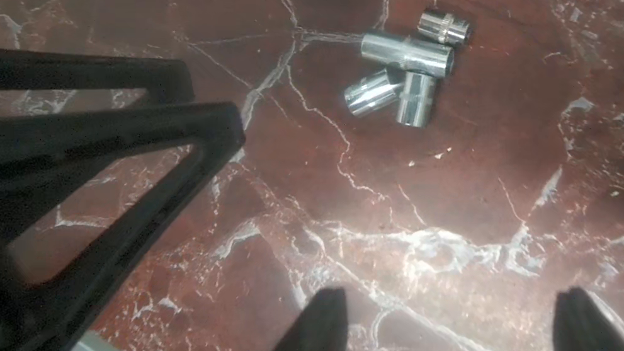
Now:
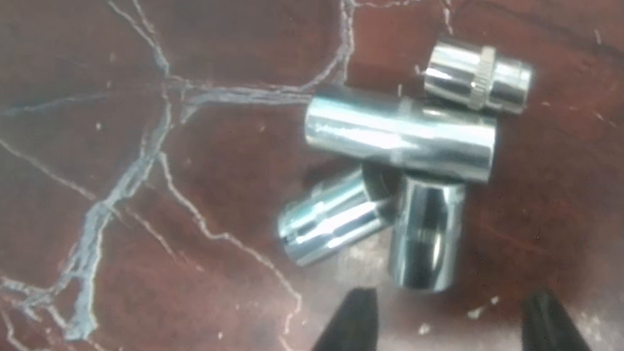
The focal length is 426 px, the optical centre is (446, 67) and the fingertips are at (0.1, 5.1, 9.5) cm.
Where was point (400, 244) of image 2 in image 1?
[402, 103]
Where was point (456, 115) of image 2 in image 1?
[431, 43]
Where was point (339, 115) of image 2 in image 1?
[376, 41]
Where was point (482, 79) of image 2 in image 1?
[443, 27]
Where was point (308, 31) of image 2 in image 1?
[366, 7]
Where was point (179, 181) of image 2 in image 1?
[294, 80]
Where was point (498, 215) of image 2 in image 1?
[454, 103]
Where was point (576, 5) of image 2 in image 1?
out of view
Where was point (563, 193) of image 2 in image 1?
[487, 93]
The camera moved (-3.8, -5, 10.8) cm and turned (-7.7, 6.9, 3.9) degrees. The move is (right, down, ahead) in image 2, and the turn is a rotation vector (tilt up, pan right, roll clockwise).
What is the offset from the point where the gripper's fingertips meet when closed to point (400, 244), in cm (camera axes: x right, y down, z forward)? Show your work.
In image 1: (402, 103)
Lens distortion: small
Without the rotation = (402, 103) rotated by (7.7, -6.9, -3.9) degrees = (350, 50)
Shift in y = 50 - 244 = -194 px
Pixels from centre = 50 - 67 = -17 px
Depth = (focal length · move down - pixels from centre · move ahead) / shift = (426 · (-5) - (-17) · 10.8) / (-194) = (-2130 - (-183.6)) / (-194) = -1946.4 / (-194) = 10.0 cm
Right of the camera ≈ -1.1 cm
Down from the camera ≈ 3.9 cm
Offset = (right, down, depth) - fingertips = (-1.1, 3.9, 10.0) - (0.1, 5.1, 9.5) = (-1.2, -1.2, 0.5) cm
Would closing now pinch that exact spot? maybe
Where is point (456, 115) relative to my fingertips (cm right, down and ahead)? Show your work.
In image 1: (431, 43)
Lens distortion: small
Without the rotation = (431, 43) rotated by (7.7, -6.9, -3.9) degrees = (375, -13)
Shift in y = -13 - 115 = -128 px
Pixels from centre = -13 - 67 = -80 px
Depth = (focal length · move down - pixels from centre · move ahead) / shift = (426 · (-5) - (-80) · 10.8) / (-128) = (-2130 - (-864)) / (-128) = -1266 / (-128) = 9.9 cm
Right of the camera = (x - centre x) · depth / focal length = (456 - 446) · 9.9 / 426 = 0.2 cm
Down from the camera = (y - centre y) · depth / focal length = (115 - 67) · 9.9 / 426 = 1.1 cm
Offset = (right, down, depth) - fingertips = (0.2, 1.1, 9.9) - (0.1, 5.1, 9.5) = (0.1, -4.0, 0.4) cm
Would closing now pinch that exact spot? no
